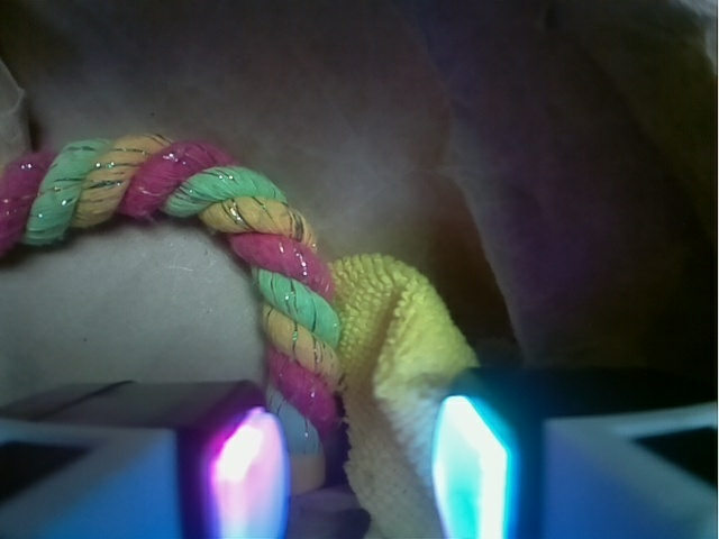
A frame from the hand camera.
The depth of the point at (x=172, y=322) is 8.8 centimetres.
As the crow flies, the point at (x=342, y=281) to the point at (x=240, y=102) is 4.8 centimetres.
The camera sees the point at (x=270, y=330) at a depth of 8.4 centimetres.
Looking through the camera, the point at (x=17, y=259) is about 7.6 centimetres away.
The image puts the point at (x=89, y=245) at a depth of 8.2 centimetres.
